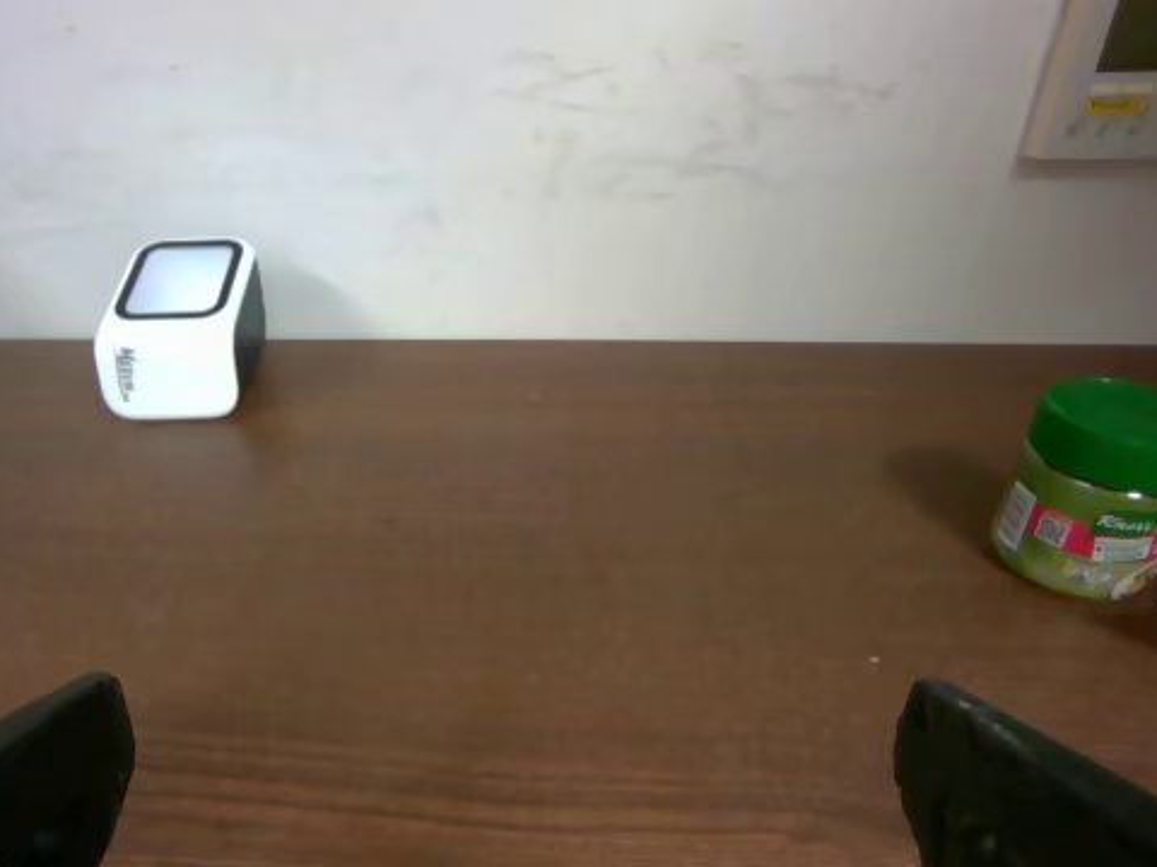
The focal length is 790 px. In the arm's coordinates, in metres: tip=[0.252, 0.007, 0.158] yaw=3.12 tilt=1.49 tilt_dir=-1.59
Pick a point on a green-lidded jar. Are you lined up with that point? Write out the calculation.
Green-lidded jar: at (1102, 490)
Where the gripper would land if lowered straight down: below the image
Error right in the image ≈ 0.247 m
Error up in the image ≈ 0.210 m
Image right, in the arm's axes = (cos(yaw), sin(yaw)) = (cos(3.12), sin(3.12)) = (-1.000, 0.022)
Image up, in the arm's axes = (-sin(yaw), cos(yaw)) = (-0.022, -1.000)
Move = error right × image right + error up × image up = 0.247 × (-1.000, 0.022) + 0.210 × (-0.022, -1.000) = (-0.252, -0.205) m
Goal = tip + move = (0.252, 0.007) + (-0.252, -0.205) = (0.000, -0.198) m
Length of the move = √((-0.252)² + (-0.205)²) = 0.325 m
Lined up (within 0.02 m)? 0.325 ≥ 0.02, so no
